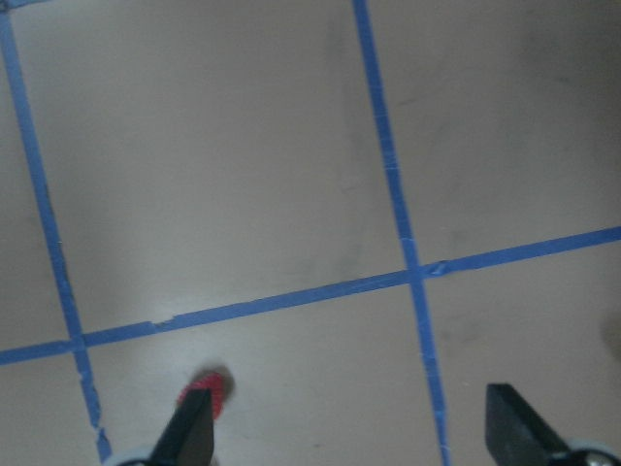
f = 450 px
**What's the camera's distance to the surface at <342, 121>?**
I'd say 0.314 metres.

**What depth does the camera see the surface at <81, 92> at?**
It's 0.309 metres away.

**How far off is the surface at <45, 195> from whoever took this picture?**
Somewhere near 0.314 metres.

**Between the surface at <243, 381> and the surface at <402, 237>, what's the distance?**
Just about 0.154 metres.

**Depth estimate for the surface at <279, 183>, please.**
It's roughly 0.316 metres from the lens.

